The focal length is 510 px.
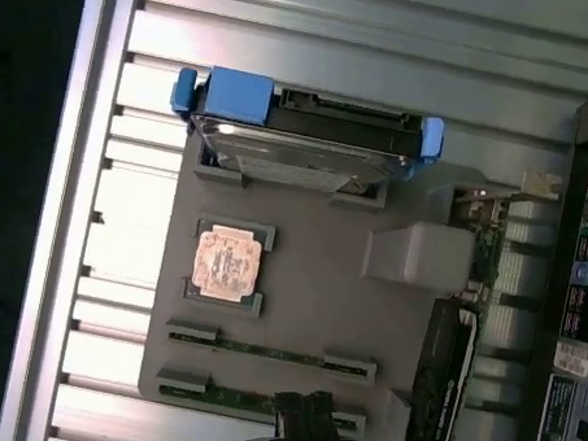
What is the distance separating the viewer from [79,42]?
0.373 meters

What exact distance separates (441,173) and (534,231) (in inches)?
3.28

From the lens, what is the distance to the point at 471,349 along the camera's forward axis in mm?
292

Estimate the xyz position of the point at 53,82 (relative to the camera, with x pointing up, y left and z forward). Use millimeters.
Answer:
(321, 558, 1177)

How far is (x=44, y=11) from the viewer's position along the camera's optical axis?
3.916ft

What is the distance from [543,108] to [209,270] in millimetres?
272

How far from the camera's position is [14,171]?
1159 mm

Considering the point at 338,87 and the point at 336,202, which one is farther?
the point at 338,87

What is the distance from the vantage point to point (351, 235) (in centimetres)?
36.6

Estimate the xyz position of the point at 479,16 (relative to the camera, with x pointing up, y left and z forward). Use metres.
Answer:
(0.152, -0.138, 0.389)

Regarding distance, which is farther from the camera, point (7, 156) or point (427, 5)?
point (7, 156)

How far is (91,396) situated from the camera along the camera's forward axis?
1.186 feet

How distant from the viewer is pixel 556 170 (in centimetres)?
38.4

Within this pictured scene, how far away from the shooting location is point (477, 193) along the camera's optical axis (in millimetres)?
321

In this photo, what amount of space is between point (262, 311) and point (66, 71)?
1048mm

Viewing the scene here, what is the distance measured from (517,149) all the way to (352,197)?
5.64 inches

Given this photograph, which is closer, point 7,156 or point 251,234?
point 251,234

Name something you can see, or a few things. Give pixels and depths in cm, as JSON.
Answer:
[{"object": "tray", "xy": [318, 262], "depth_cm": 36.3}]
